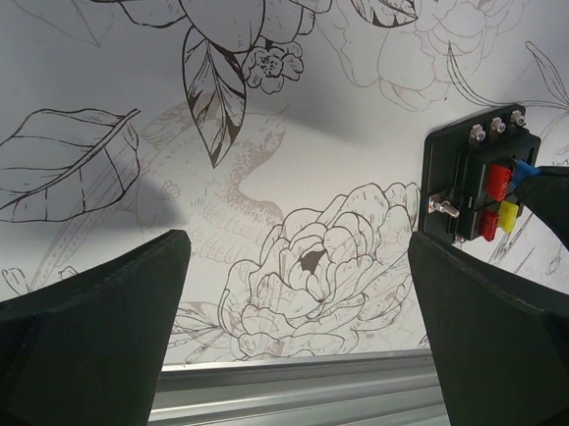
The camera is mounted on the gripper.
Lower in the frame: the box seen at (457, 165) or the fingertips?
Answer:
The fingertips
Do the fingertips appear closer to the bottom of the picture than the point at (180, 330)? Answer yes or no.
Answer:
No
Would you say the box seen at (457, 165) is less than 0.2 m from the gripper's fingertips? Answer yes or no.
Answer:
Yes
